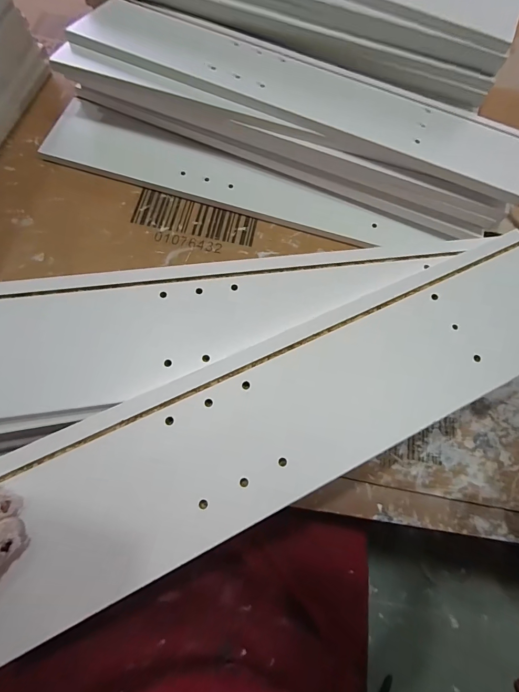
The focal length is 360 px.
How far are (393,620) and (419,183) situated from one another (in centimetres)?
116.7

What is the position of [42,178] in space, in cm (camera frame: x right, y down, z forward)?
(-27.5, -21.3, 44.8)

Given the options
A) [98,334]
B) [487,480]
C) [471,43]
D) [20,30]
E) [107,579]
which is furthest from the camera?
[20,30]

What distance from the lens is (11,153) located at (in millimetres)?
458

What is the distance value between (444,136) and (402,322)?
24.6 centimetres

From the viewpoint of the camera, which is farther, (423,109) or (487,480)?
(423,109)

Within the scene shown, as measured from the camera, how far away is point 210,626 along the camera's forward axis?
29.9 cm

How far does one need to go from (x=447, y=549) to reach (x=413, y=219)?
41.98 inches

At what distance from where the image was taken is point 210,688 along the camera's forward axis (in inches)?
8.95

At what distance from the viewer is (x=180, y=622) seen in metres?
0.297

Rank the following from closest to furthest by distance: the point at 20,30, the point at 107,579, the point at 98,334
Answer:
the point at 107,579 < the point at 98,334 < the point at 20,30

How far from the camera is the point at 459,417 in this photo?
0.388 meters

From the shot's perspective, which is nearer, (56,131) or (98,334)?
(98,334)

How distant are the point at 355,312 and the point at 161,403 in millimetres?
182

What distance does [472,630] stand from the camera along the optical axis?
99.1cm

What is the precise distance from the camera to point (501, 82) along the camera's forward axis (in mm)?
551

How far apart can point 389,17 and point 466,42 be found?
95 millimetres

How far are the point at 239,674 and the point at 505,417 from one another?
34.9 centimetres

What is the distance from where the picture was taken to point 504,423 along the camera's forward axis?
0.388m

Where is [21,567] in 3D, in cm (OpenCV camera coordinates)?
(-15.4, 14.4, 23.7)

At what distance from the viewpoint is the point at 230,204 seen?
17.89 inches

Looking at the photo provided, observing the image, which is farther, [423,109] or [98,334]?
[423,109]

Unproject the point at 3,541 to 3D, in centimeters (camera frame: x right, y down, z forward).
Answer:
(-15.9, 12.1, 22.6)
